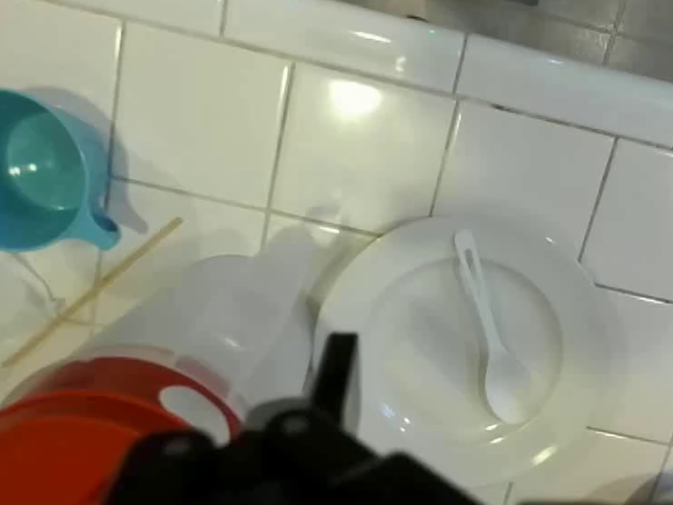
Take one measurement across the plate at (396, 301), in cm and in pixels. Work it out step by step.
Real span: about 20.9 cm
Edges: (328, 294), (596, 397)
Span in the image = sqrt((596 - 328)^2 + (397 - 294)^2) = 287 px
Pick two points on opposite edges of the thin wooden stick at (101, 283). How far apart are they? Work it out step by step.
Real span: about 17.5 cm
Edges: (4, 367), (180, 217)
Span in the image = sqrt((180 - 4)^2 + (367 - 217)^2) = 231 px
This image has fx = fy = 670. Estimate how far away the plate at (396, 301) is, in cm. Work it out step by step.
Depth = focal length * real span / span in the image = 670 * 20.9 / 287 = 48.8 cm
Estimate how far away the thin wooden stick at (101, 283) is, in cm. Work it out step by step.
Depth = focal length * real span / span in the image = 670 * 17.5 / 231 = 50.8 cm
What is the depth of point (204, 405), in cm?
27.6
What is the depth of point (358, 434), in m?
0.49
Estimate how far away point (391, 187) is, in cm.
46.5
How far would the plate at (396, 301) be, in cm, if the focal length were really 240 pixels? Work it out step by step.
Depth = focal length * real span / span in the image = 240 * 20.9 / 287 = 17.5 cm
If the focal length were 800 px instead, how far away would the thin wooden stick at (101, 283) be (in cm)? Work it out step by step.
Depth = focal length * real span / span in the image = 800 * 17.5 / 231 = 60.6 cm
